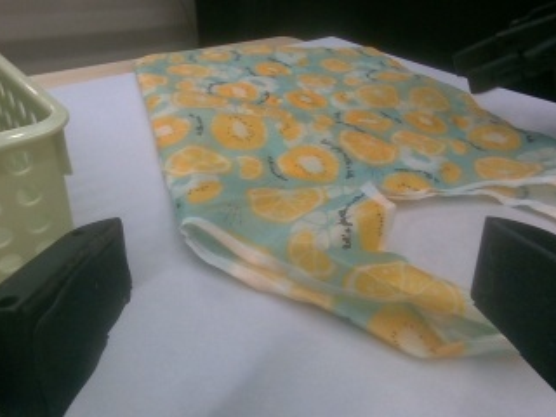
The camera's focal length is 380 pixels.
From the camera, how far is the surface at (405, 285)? It's about 18.7 centimetres away.
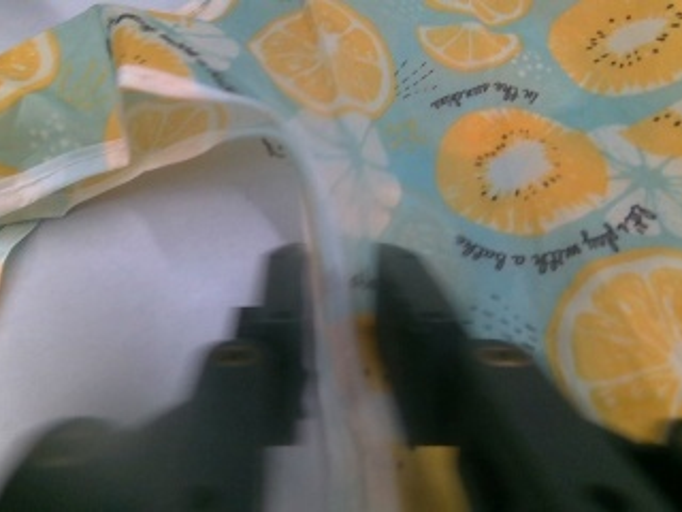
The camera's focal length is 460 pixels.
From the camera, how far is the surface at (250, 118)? It's about 12.3 centimetres away.
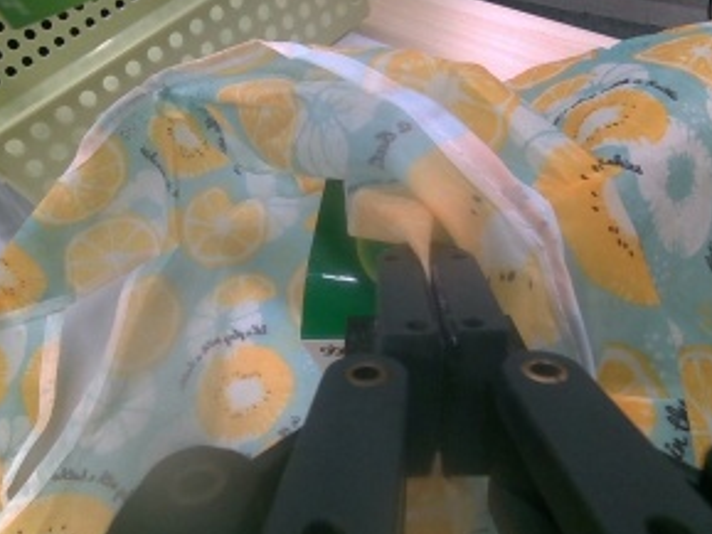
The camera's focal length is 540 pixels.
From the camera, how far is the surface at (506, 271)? It's about 10.6 centimetres away.
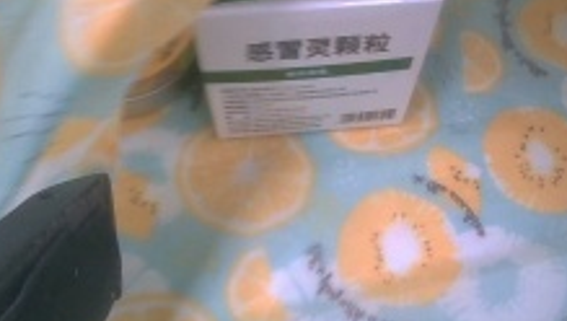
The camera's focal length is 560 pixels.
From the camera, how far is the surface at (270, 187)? It's about 21.9 centimetres away.
